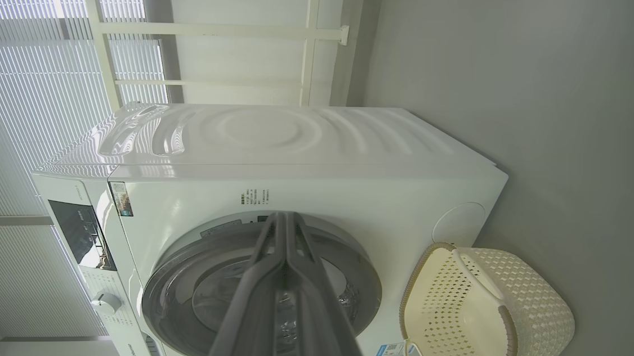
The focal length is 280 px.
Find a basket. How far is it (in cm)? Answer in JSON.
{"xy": [487, 318], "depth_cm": 57.4}
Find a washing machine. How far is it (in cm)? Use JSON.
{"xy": [164, 188], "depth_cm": 44.4}
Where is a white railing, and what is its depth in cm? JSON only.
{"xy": [312, 34], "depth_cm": 120.2}
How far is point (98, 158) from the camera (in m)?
0.486
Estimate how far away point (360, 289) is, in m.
0.544
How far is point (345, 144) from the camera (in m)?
0.602
